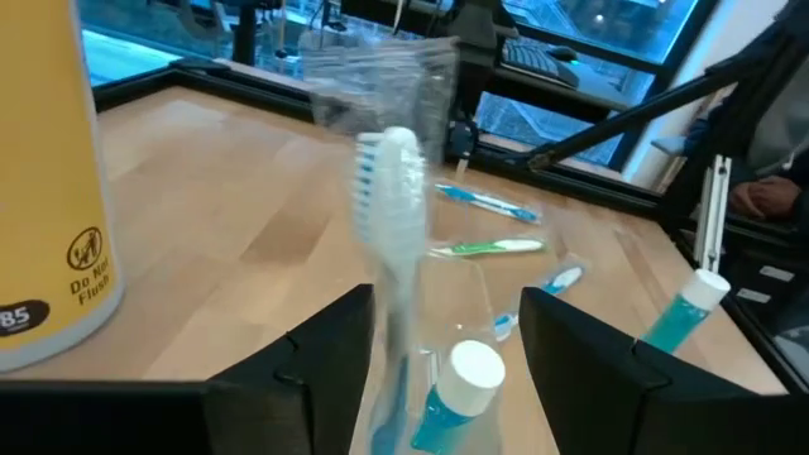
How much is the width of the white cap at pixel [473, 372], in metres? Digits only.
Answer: 0.022
